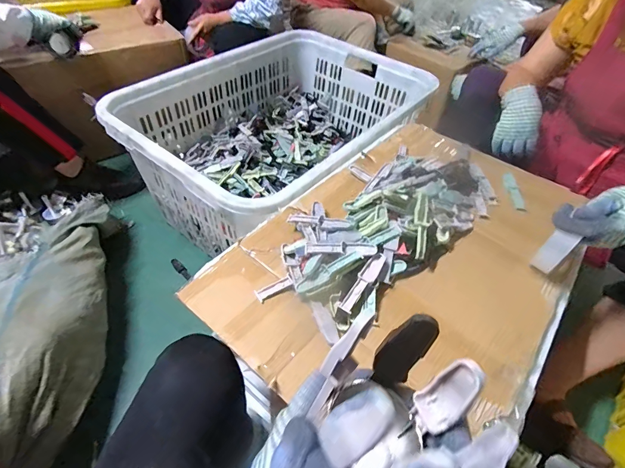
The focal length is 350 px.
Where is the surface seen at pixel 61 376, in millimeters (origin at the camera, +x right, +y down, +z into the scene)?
(-459, 260, 639)

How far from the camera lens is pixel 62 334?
670mm

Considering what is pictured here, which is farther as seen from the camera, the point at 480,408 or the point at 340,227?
the point at 340,227

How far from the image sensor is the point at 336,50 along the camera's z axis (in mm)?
1230

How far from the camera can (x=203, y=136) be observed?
112.7cm

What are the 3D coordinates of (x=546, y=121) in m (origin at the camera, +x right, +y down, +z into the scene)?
(0.620, -0.299, 0.927)

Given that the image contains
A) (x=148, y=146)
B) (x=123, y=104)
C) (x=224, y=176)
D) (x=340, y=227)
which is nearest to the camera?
(x=340, y=227)

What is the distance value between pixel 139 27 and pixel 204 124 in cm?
49.6

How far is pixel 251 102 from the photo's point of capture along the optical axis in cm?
121.8

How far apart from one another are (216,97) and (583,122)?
100.7 cm

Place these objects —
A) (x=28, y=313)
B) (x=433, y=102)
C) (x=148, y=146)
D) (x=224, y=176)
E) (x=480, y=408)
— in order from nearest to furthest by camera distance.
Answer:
(x=480, y=408) → (x=28, y=313) → (x=148, y=146) → (x=224, y=176) → (x=433, y=102)

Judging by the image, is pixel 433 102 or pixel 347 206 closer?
pixel 347 206

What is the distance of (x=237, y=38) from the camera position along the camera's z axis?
1.294 meters

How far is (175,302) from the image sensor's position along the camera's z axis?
92.6 centimetres

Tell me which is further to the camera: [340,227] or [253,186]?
[253,186]

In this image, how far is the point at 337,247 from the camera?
51.6cm

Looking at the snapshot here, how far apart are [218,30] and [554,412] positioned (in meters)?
1.480

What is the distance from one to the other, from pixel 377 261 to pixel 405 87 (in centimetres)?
85.0

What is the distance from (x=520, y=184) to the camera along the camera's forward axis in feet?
2.341

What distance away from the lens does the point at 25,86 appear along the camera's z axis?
0.995 metres

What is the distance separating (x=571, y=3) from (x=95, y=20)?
1452mm

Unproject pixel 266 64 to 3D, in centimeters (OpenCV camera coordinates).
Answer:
(-15.9, -58.4, 120.4)

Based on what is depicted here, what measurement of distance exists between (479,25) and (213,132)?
4.555ft
